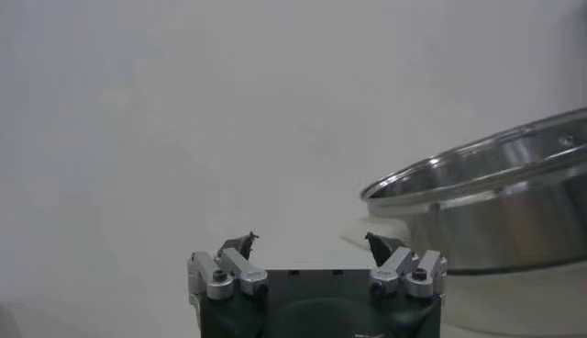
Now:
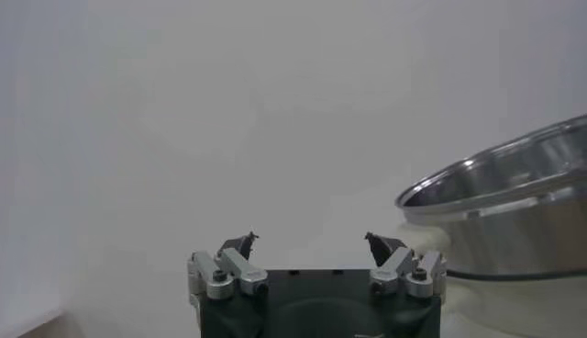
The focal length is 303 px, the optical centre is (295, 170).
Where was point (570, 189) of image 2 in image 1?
[526, 184]
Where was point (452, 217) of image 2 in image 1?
[414, 209]
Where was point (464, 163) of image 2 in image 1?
[430, 162]
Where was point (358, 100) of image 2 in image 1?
[331, 95]
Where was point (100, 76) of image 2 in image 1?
[55, 48]
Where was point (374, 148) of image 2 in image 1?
[345, 144]
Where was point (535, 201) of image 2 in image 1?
[492, 195]
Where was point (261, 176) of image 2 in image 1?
[228, 166]
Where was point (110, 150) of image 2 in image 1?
[63, 129]
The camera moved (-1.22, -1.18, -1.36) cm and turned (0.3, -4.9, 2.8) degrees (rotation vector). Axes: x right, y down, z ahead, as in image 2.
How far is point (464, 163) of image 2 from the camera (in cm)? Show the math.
In image 1: (430, 162)
Lens distortion: small
With the camera's turn undone = (430, 162) rotated by (-0.3, 4.9, -2.8) degrees = (462, 156)
Disparity in y = 156 - 163 = -7 px, too small to triangulate
Estimated depth ≈ 44.9 cm
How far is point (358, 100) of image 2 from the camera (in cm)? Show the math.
In image 1: (331, 95)
Lens distortion: small
With the camera's turn undone = (331, 95) rotated by (-0.3, 4.9, -2.8) degrees = (354, 93)
Disparity in y = 93 - 100 = -7 px, too small to triangulate
Estimated depth ≈ 65.1 cm
